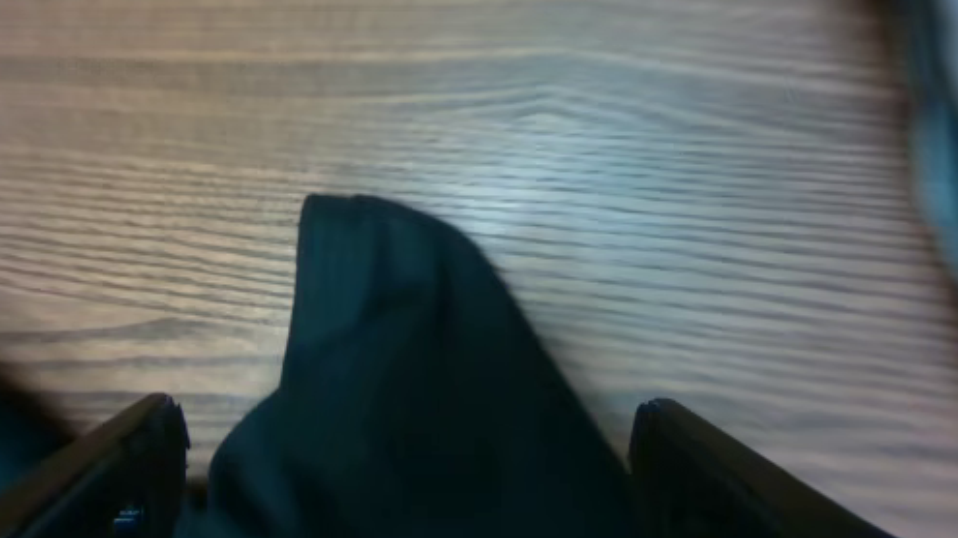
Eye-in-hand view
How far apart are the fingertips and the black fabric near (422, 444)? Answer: The black fabric near (422, 444) is 0.108 m away.
